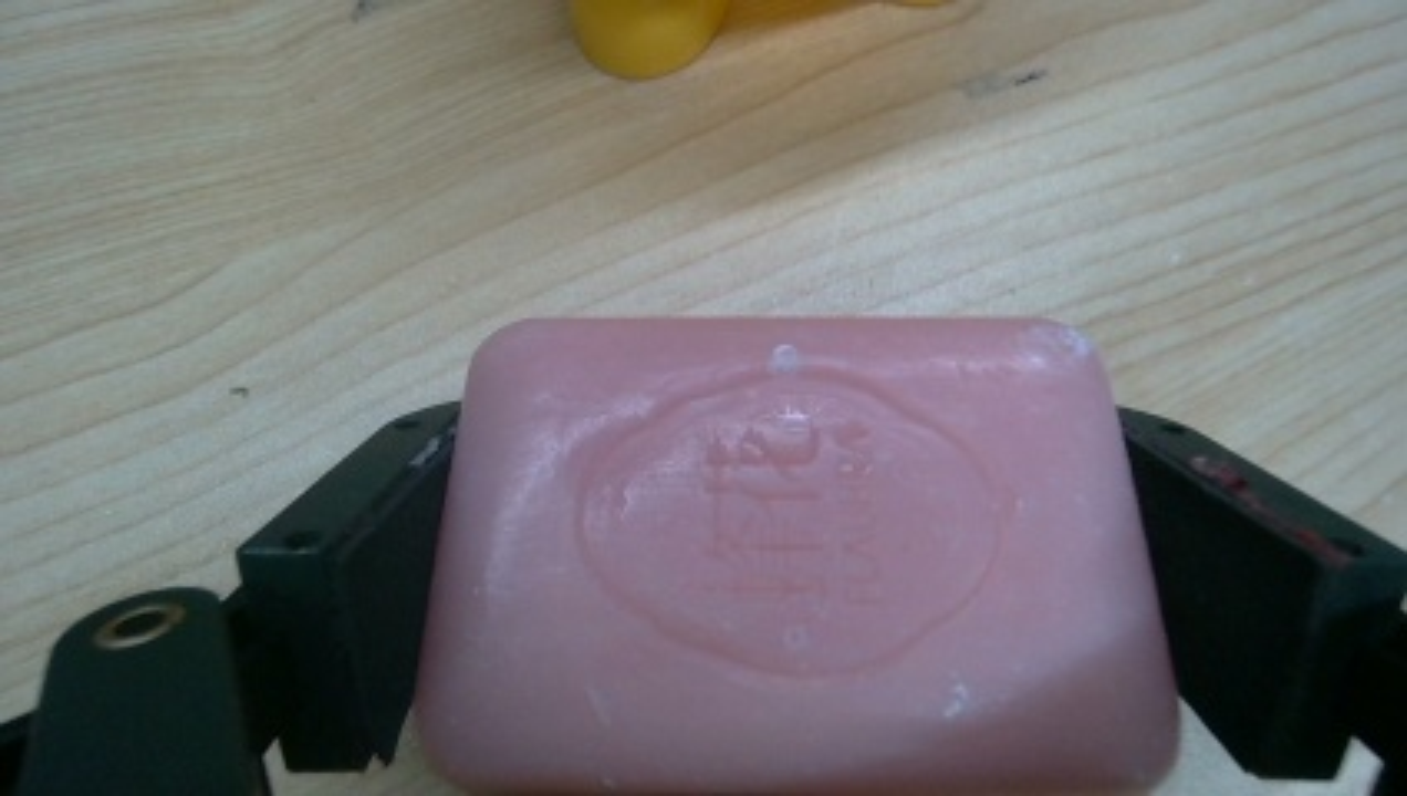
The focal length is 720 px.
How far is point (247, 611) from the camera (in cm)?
6.4
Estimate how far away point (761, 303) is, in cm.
12.2
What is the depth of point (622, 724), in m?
0.066
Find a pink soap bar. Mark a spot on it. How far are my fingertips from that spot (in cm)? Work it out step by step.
Where the fingertips would meet: pixel (769, 439), depth ≈ 11.2 cm
Pink soap bar: pixel (794, 578), depth ≈ 7.0 cm
Ahead = object depth − fingertip depth = 7.0 − 11.2 = -4.2 cm
Right of the fingertips ≈ -0.1 cm
Down from the fingertips ≈ 1.1 cm
Straight-line distance = √(ahead² + right² + down²) = √((-4.2)² + (-0.1)² + 1.1²) = 4.3 cm
